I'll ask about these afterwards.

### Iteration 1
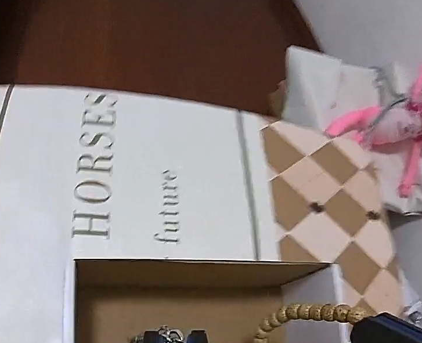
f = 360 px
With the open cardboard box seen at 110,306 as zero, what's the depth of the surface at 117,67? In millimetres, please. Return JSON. {"value_mm": 715}

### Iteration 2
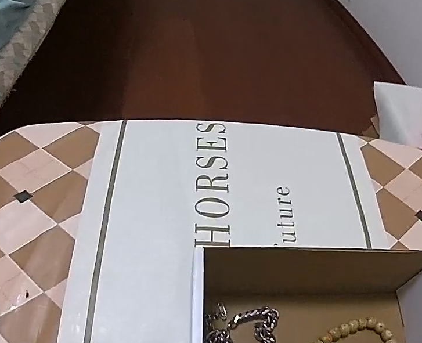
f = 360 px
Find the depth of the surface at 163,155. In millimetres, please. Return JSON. {"value_mm": 328}
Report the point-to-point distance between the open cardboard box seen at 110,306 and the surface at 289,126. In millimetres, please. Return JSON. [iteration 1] {"value_mm": 264}
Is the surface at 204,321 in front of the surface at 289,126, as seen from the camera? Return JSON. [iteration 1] {"value": true}
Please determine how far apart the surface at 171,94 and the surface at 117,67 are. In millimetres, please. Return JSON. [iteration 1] {"value_mm": 167}
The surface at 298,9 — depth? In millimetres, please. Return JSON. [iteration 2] {"value_mm": 1620}
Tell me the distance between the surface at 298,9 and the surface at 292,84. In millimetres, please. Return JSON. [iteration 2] {"value_mm": 692}
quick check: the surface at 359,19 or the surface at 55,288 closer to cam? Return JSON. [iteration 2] {"value": "surface at 55,288"}
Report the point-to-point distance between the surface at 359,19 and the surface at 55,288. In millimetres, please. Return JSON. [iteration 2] {"value_mm": 1641}
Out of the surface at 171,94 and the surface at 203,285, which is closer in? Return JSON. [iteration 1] {"value": "surface at 203,285"}
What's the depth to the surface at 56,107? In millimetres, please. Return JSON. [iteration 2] {"value_mm": 1033}
